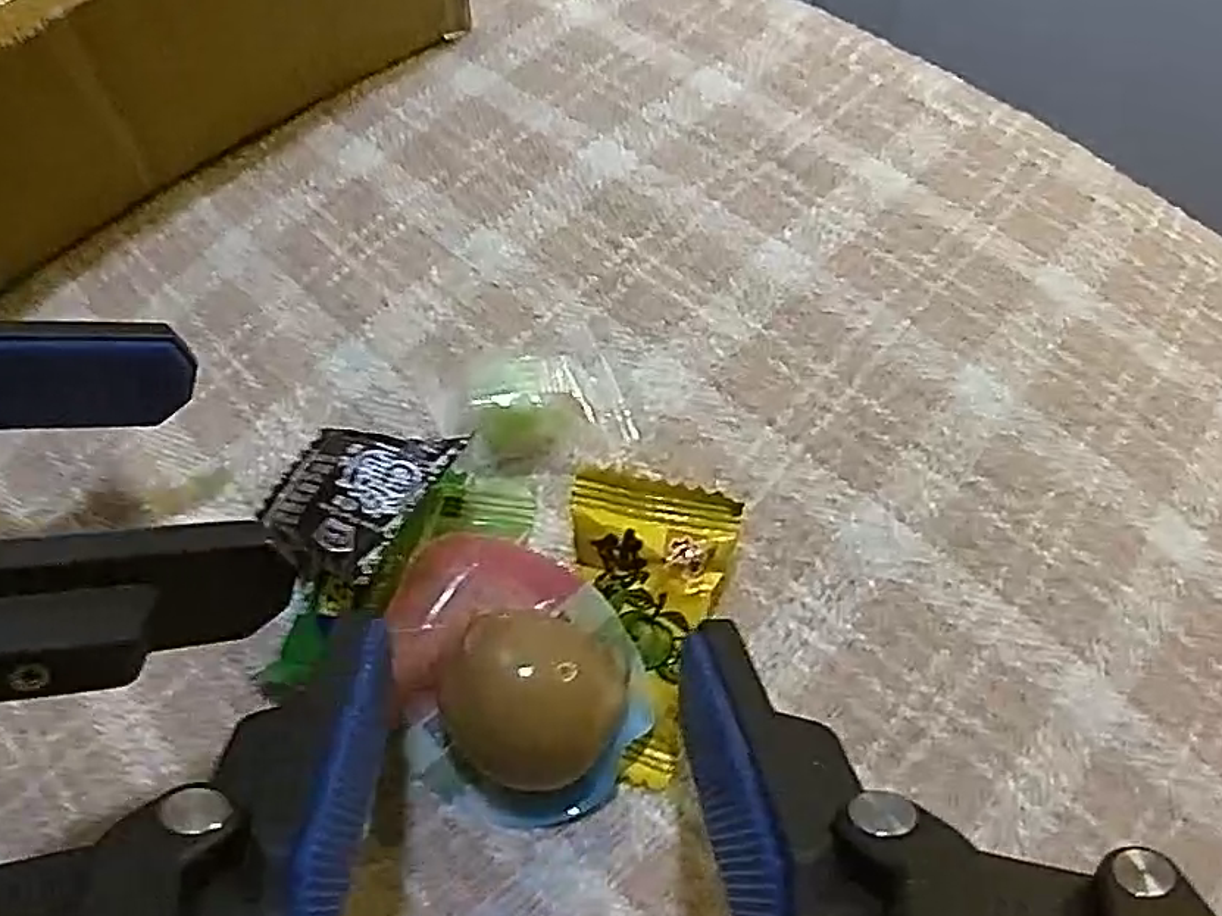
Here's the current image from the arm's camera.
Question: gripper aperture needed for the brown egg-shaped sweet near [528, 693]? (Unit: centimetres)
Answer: About 2.6 centimetres

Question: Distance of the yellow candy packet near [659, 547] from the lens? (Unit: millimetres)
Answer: About 139 millimetres

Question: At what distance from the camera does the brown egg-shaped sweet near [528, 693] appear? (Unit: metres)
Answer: About 0.124 metres

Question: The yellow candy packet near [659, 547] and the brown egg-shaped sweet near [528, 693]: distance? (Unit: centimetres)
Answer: About 3.2 centimetres

